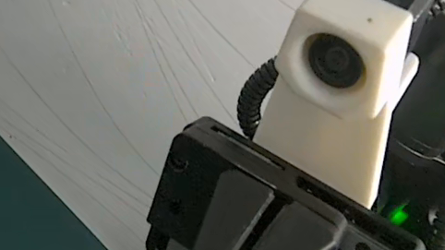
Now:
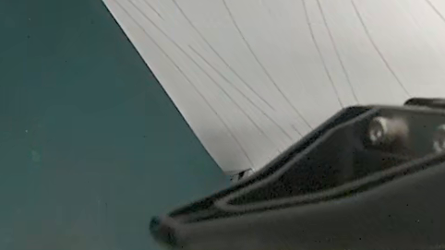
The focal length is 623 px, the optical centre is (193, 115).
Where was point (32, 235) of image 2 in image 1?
out of view
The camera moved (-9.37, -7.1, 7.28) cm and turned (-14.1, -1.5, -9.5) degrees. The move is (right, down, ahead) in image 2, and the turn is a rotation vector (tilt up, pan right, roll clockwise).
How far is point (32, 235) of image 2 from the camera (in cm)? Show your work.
In image 1: out of view, so can't triangulate
Depth ≈ 48.0 cm
